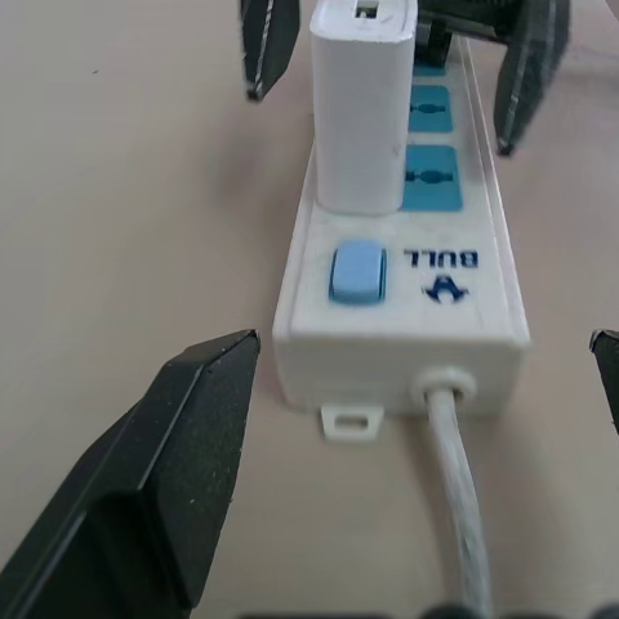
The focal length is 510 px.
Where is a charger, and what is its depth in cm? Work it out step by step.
Pixel: (364, 110)
Edge pixels: (314, 107), (410, 107)
Apparent span = 410 - 314 = 96 px
True span: about 2.3 cm
Depth = focal length * true span / apparent span = 510 * 2.3 / 96 = 12.2 cm
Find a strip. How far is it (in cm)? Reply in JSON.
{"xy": [402, 276], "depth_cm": 12.3}
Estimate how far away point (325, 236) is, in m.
0.132
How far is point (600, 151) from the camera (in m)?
0.218
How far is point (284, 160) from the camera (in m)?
0.209
